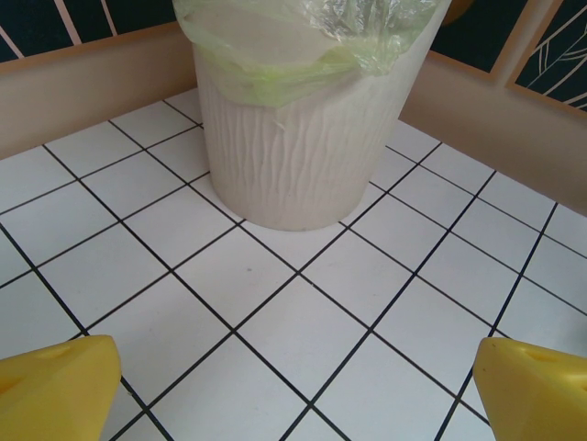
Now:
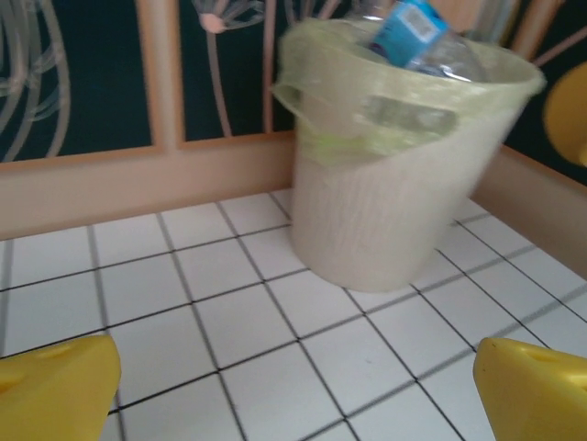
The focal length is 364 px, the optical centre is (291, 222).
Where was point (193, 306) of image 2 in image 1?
[37, 271]
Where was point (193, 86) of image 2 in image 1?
out of view
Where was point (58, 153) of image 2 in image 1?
out of view
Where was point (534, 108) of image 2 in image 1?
out of view
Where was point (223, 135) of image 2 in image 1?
[12, 56]
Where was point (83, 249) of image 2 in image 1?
out of view
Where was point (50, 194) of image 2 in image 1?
out of view
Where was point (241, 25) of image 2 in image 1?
out of view
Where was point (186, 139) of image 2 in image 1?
out of view
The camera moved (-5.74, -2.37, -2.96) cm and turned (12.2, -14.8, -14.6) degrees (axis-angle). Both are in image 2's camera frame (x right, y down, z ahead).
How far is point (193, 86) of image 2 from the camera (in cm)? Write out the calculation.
In image 1: out of view, so can't triangulate
Depth by eye ≈ 50.9 cm
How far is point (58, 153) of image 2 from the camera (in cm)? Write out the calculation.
In image 1: out of view, so can't triangulate
Depth by eye ≈ 47.3 cm
